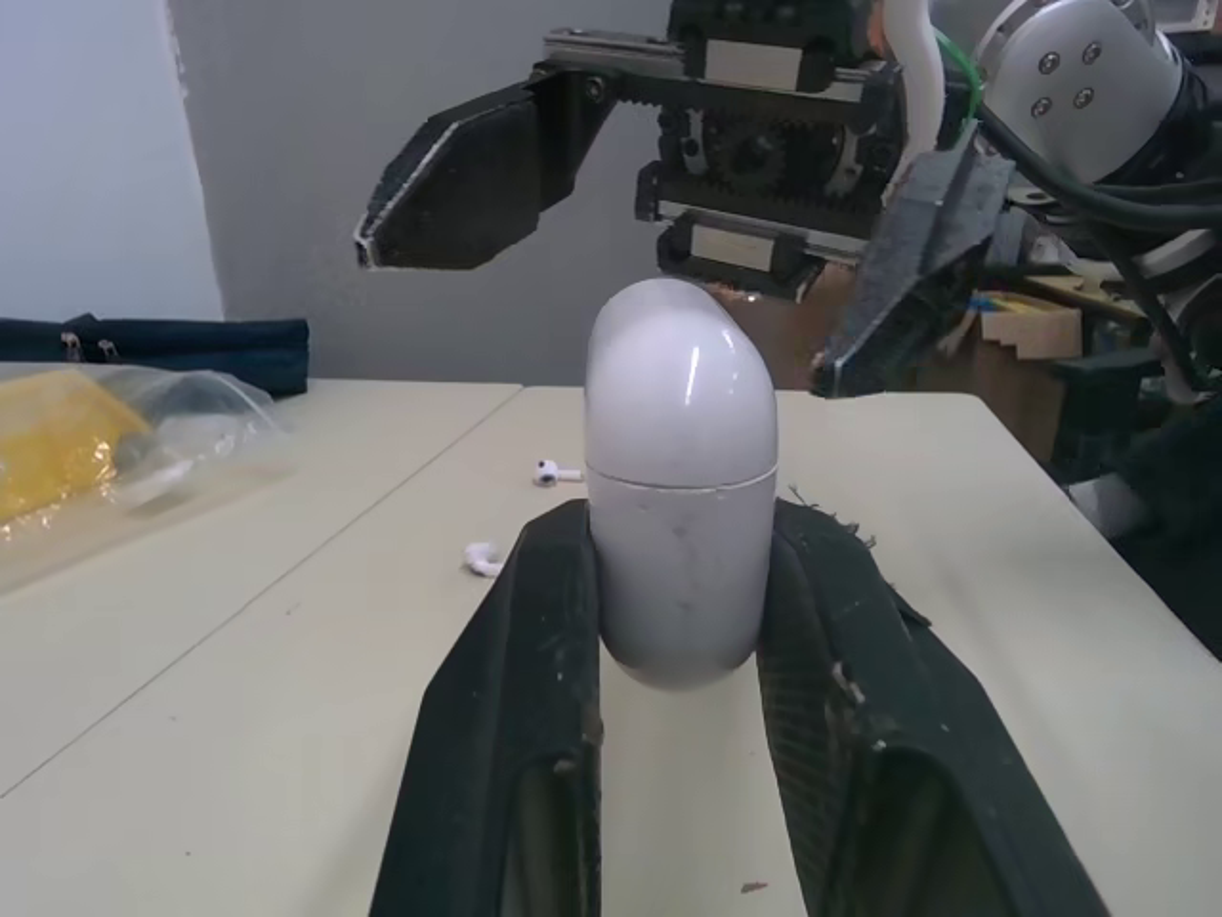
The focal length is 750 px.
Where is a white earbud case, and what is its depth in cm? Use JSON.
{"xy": [680, 499], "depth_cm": 7.5}
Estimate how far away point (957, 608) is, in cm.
33.1
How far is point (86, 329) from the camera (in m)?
0.570
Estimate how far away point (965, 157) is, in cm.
11.2
